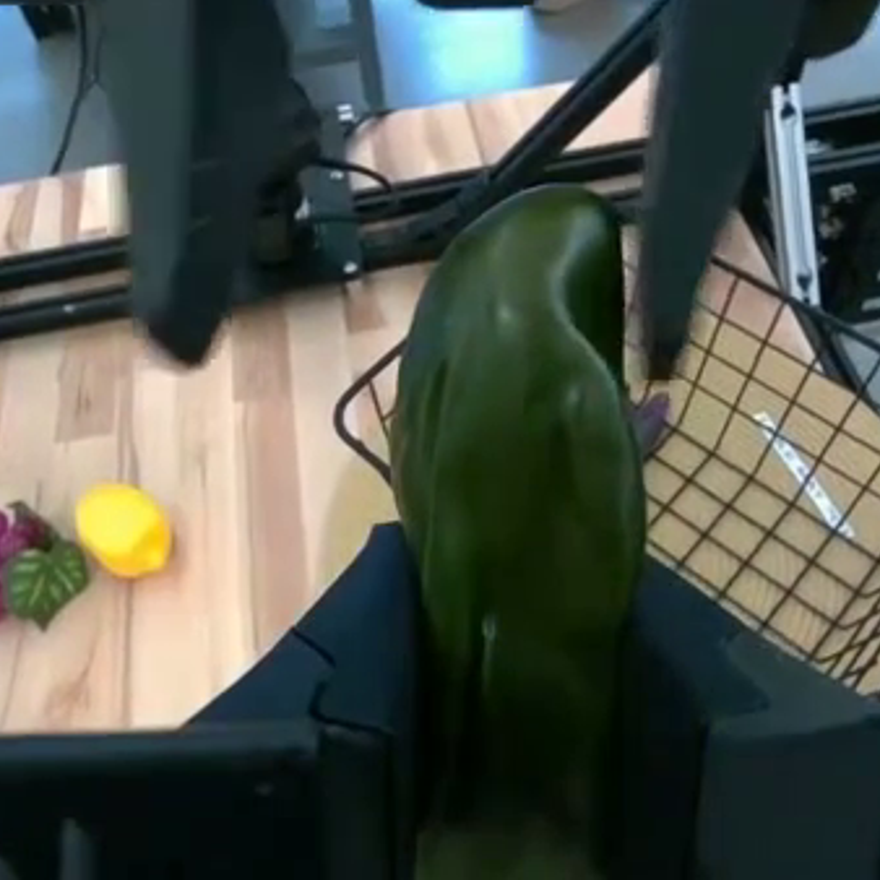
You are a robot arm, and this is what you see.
If depth keying removed only the more distant of the lemon and the dark green cucumber, would the dark green cucumber stay in the picture?
Answer:
Yes
If the robot grabbed the dark green cucumber when it meant to grab the lemon, did it err to the left or right?
Answer:
Right
If the lemon were spun around to face directly away from the dark green cucumber, which side of the picture would it be facing, left or right?
Answer:
Left
